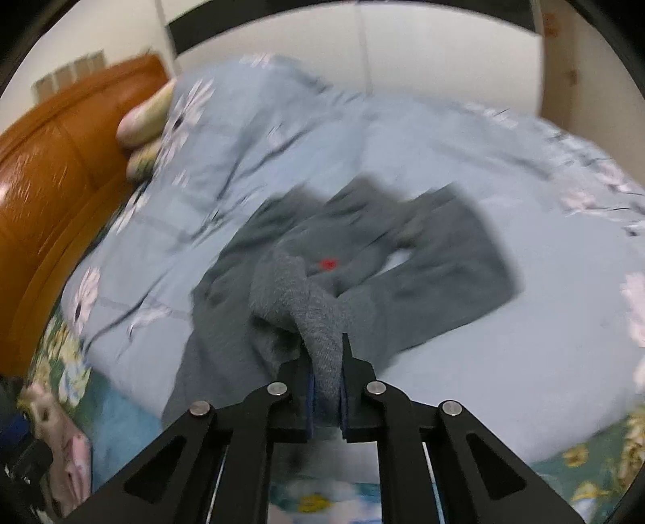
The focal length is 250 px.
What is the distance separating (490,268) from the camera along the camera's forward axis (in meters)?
0.21

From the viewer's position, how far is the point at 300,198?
1.092 ft

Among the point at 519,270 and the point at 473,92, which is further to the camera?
the point at 473,92

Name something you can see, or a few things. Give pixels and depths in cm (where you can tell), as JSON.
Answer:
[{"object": "grey cloth", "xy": [319, 322]}, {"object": "duvet", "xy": [503, 362], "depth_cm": 16.6}]

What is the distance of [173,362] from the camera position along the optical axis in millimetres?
229

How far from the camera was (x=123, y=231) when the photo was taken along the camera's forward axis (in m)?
0.37

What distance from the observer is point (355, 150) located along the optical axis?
46.3cm

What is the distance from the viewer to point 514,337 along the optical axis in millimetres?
177

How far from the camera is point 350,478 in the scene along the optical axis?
0.14 meters

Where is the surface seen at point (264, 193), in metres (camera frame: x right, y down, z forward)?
(-0.104, -0.156, 0.433)

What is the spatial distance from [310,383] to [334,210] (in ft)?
0.70

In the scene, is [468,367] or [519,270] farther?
[519,270]

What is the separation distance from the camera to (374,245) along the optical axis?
23.8 centimetres

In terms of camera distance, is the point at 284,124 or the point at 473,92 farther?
the point at 473,92

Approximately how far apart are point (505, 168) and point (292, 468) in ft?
1.94

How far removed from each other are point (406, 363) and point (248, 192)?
40.4cm

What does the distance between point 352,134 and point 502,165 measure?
354 millimetres

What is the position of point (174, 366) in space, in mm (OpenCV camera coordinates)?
(-161, 97, 226)
